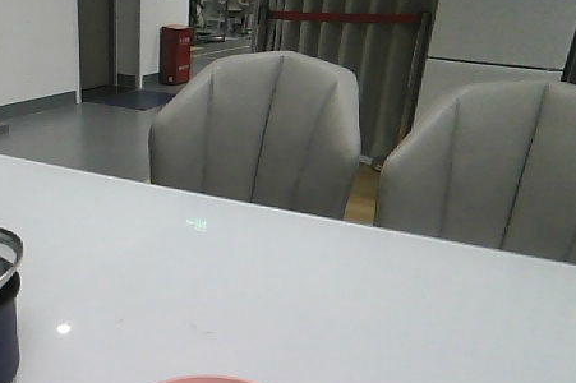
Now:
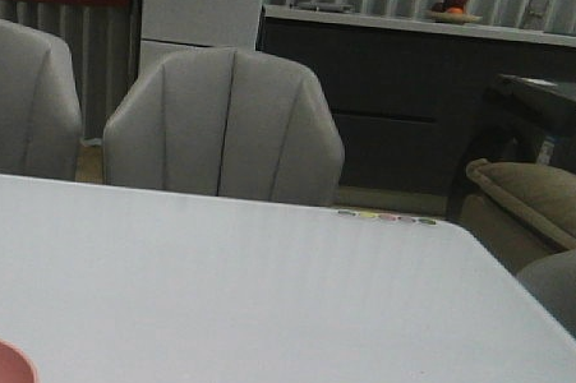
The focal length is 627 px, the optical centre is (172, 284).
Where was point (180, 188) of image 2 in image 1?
[460, 228]
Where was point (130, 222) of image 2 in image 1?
[408, 274]
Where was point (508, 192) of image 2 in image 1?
out of view
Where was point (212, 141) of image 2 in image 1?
[506, 180]
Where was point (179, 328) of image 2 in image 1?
out of view
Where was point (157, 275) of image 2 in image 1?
[436, 338]
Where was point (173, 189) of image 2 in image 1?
[451, 229]
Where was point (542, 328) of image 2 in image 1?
out of view
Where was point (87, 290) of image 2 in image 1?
[360, 345]
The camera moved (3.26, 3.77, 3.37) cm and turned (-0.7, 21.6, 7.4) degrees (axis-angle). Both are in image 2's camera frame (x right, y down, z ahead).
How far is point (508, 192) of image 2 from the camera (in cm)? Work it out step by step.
Match in image 1: out of view, so can't triangulate
Estimated depth ≈ 144.5 cm
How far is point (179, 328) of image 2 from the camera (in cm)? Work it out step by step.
Match in image 1: out of view, so can't triangulate
Estimated depth ≈ 55.7 cm
